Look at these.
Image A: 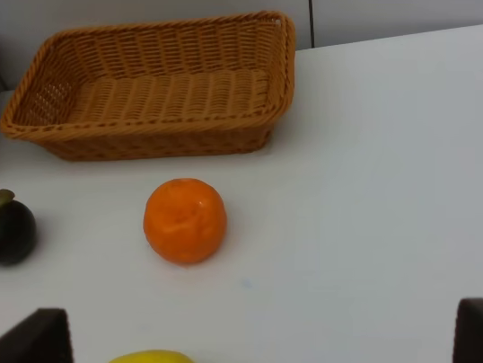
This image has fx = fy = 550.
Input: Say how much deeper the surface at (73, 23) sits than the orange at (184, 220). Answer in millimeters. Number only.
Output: 238
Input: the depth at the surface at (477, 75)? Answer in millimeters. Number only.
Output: 600
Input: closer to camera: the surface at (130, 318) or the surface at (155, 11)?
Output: surface at (130, 318)
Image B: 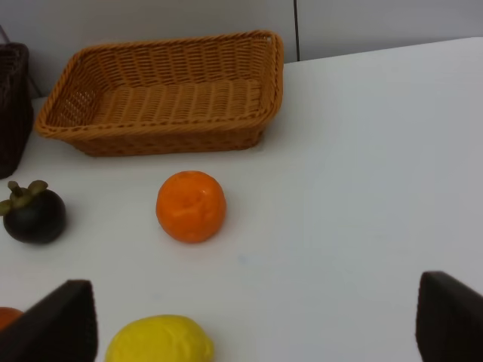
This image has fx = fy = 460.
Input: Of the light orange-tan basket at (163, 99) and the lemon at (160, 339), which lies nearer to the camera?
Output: lemon
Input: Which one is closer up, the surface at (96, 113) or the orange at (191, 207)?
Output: orange at (191, 207)
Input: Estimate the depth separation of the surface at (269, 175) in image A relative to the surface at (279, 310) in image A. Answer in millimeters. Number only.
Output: 105
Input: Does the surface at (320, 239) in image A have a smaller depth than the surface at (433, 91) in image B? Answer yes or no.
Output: Yes
